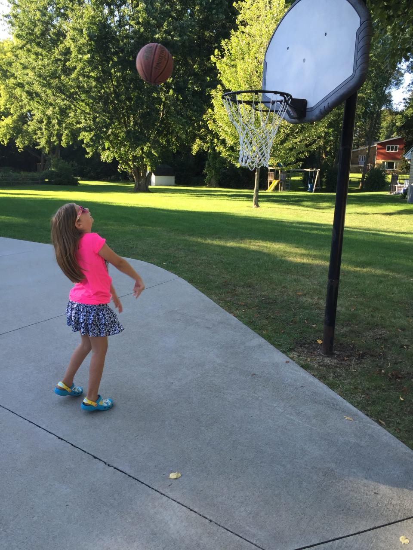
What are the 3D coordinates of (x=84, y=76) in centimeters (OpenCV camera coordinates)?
(-752, -1228, 2817)

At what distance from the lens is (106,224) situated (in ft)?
40.9

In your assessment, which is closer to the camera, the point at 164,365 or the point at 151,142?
the point at 164,365

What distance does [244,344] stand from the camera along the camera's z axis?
4793 mm

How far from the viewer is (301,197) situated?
27.9 meters

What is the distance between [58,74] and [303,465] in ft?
105

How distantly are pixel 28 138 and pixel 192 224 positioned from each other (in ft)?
119

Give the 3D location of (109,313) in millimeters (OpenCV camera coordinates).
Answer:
(-722, 286, 3387)

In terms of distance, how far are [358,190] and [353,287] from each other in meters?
32.6

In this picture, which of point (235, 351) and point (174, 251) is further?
point (174, 251)

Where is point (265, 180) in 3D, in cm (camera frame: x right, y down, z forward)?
(535, -855, 4122)

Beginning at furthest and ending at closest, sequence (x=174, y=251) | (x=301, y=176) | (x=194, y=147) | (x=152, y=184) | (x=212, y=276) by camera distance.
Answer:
(x=301, y=176) → (x=152, y=184) → (x=194, y=147) → (x=174, y=251) → (x=212, y=276)

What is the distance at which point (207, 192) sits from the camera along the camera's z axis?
101 ft

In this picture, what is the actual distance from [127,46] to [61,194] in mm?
9349

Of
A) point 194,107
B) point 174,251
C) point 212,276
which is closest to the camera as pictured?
point 212,276

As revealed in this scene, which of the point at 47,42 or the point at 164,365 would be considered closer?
the point at 164,365

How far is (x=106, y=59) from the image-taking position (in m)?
26.7

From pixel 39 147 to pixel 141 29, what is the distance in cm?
2241

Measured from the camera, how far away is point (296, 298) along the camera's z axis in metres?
6.44

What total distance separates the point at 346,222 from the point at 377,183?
2347cm

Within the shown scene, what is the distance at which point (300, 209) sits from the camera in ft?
65.2

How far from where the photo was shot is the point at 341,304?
6.28 metres

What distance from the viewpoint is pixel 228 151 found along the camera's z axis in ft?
68.4
